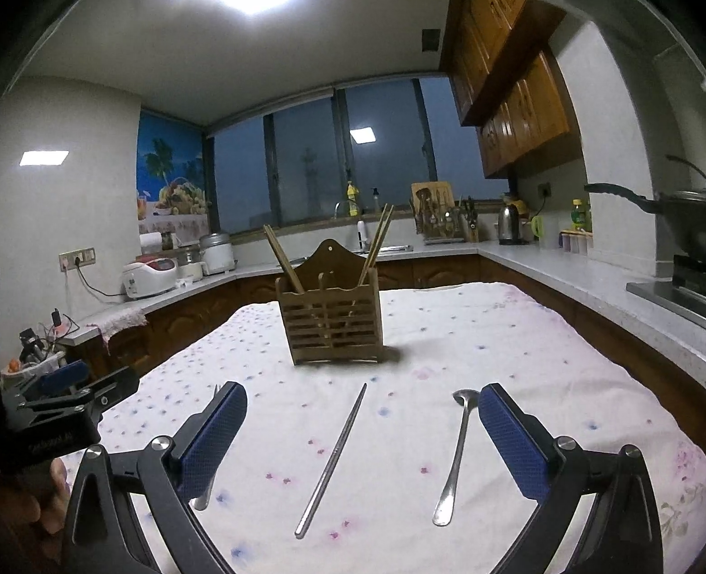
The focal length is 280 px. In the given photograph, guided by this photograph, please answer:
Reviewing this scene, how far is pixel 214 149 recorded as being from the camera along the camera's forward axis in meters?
2.190

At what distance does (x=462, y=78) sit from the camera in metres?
1.344

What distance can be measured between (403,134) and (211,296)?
5.887 feet

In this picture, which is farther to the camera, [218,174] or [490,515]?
[218,174]

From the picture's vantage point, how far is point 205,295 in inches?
53.24

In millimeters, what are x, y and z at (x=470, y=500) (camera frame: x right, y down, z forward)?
(86, 156, 146)

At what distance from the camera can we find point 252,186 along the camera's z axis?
221.5cm

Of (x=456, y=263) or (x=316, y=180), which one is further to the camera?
(x=316, y=180)

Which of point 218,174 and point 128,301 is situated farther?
point 218,174

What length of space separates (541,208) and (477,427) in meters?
1.779

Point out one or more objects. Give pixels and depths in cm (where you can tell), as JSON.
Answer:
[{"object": "spoon", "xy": [446, 506], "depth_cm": 14.7}, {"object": "wok", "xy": [690, 218]}, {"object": "slatted wooden utensil holder", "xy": [332, 318], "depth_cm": 40.5}]

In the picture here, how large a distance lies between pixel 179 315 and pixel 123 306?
325 mm

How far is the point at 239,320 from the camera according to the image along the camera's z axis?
71.8cm

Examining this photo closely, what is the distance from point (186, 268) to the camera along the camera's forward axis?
151.6cm

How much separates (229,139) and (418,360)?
261.6cm

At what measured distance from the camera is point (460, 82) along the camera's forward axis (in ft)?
4.670

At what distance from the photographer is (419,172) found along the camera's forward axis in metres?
1.982

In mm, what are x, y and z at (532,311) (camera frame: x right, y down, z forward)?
(364, 46, 482)
